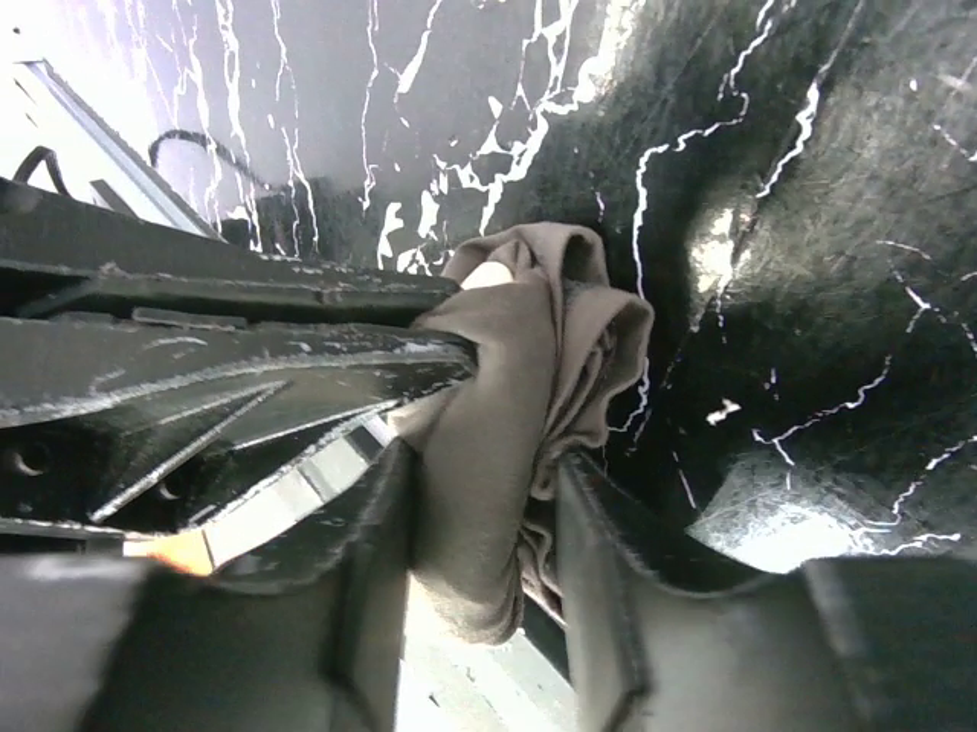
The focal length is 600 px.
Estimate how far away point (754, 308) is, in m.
0.113
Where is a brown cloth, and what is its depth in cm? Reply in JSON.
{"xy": [561, 339], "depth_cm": 12.2}
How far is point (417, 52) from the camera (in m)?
0.154
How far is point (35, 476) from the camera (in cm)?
10.5
